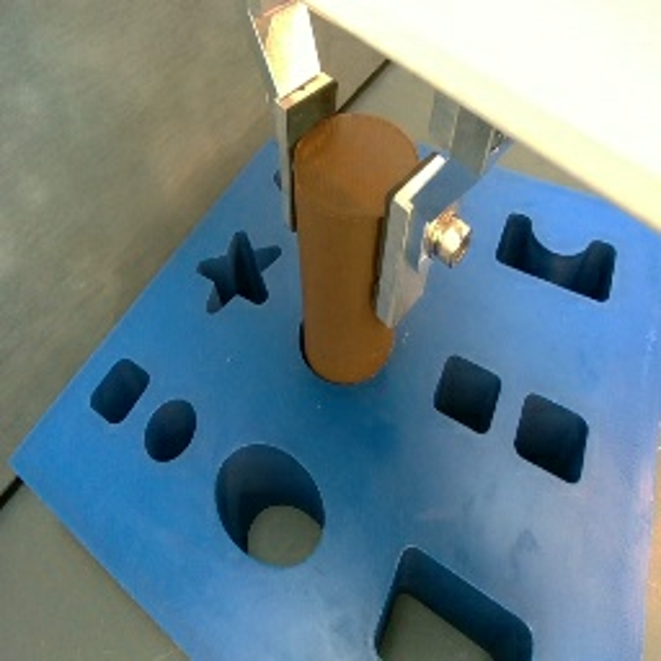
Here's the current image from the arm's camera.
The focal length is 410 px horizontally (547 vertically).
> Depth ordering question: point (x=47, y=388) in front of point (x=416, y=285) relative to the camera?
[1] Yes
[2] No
2
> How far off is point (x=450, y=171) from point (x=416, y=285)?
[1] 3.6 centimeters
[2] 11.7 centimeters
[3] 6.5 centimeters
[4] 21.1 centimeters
1
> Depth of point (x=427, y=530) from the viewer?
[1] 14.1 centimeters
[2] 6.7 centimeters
1
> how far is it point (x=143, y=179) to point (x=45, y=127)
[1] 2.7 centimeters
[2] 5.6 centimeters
2
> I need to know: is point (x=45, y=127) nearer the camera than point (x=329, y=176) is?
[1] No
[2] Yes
1
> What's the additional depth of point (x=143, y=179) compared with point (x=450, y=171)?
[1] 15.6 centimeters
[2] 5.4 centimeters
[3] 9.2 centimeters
1
